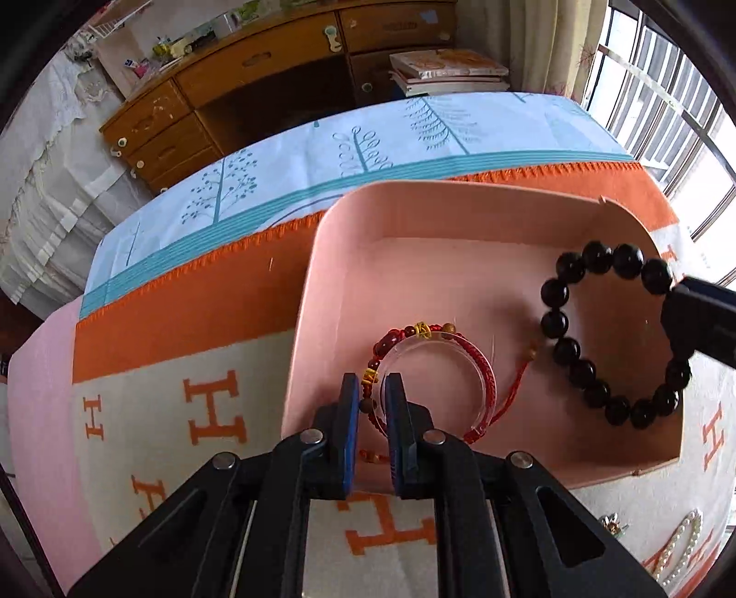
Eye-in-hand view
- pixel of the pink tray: 460,193
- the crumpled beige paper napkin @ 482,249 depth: not in frame
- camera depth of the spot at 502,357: 12.7 cm
